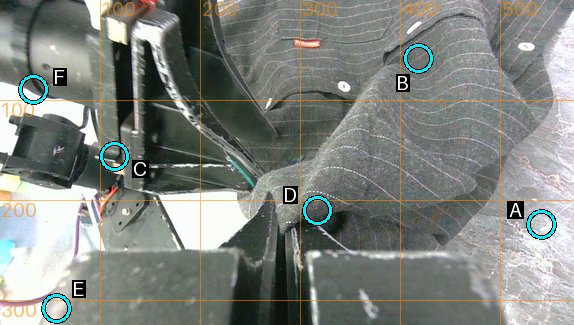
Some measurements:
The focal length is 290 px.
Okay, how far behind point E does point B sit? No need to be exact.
Around 181 mm
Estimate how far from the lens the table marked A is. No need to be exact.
Around 224 mm
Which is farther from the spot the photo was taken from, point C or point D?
Point C
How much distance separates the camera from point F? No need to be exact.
Around 145 mm
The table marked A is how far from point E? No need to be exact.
Around 296 mm
